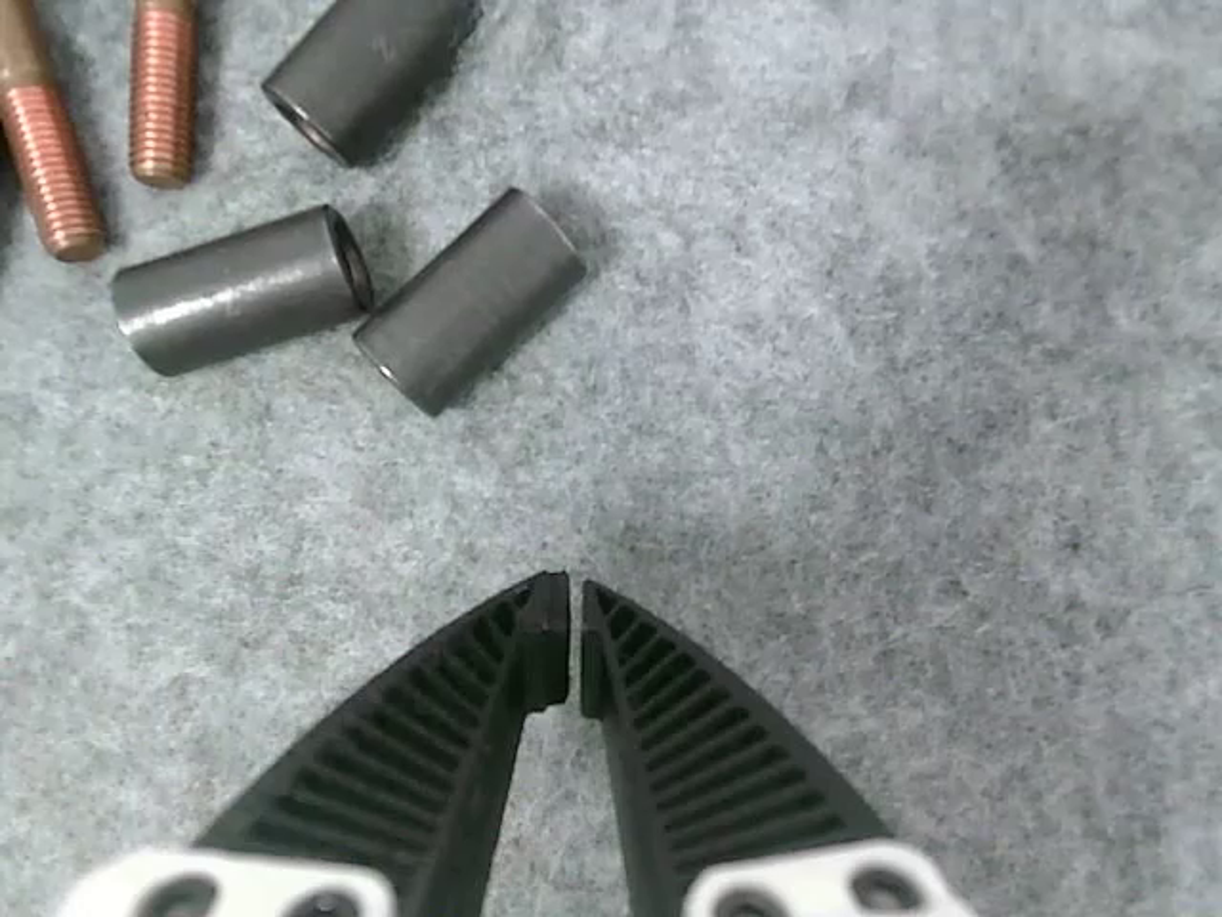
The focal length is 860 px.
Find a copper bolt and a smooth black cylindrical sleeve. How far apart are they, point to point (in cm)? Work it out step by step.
Copper bolt: pixel (163, 37), depth ≈ 13.9 cm
Smooth black cylindrical sleeve: pixel (277, 281), depth ≈ 12.8 cm
Offset across the image ≈ 4.7 cm
Depth offset = 13.9 - 12.8 = 1.1 cm
Total distance = √(offset across the image² + depth offset²) = √(4.7² + 1.1²) = 4.8 cm
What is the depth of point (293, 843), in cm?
8.1
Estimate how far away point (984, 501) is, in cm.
13.6
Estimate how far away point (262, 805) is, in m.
0.083
